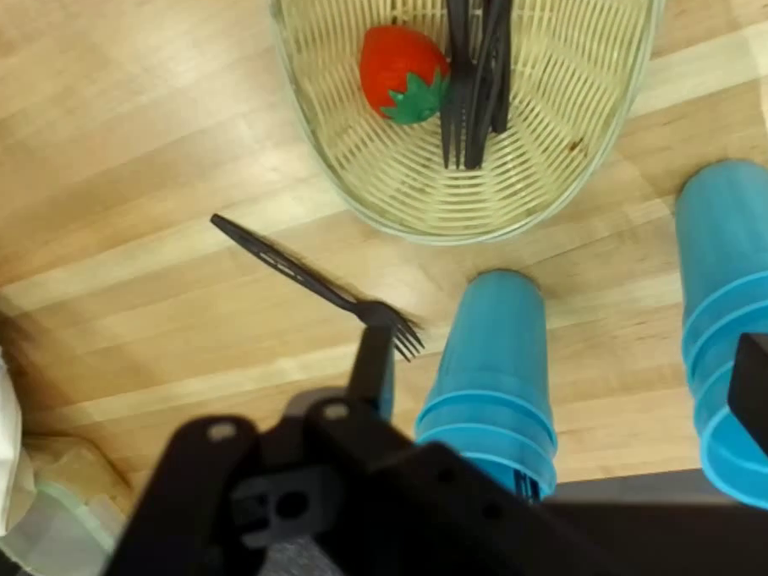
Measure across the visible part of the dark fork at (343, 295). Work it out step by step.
True size ≈ 14.5 cm
Endpoints: (251, 232), (422, 349)
Size in the image = √((422 - 251)² + (349 - 232)²) = 207 px
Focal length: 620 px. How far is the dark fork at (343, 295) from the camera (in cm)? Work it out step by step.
Depth = focal length · true size / size in the image = 620 · 14.5 / 207 = 43.4 cm
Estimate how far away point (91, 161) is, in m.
0.401
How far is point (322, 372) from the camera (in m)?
0.495
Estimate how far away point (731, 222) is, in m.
0.281
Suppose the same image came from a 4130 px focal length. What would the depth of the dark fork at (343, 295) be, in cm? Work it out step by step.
Depth = focal length · true size / size in the image = 4130 · 14.5 / 207 = 289.3 cm
